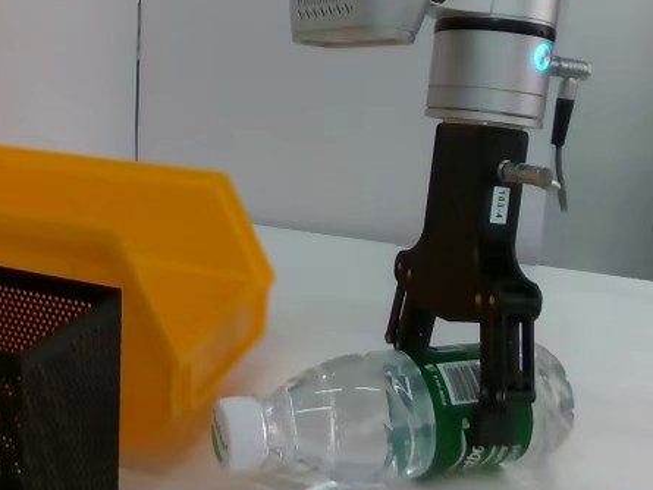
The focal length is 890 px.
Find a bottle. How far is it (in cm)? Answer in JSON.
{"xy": [379, 417], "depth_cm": 41.7}
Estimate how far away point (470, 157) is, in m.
0.410
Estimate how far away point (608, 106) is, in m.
2.417
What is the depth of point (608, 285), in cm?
74.8
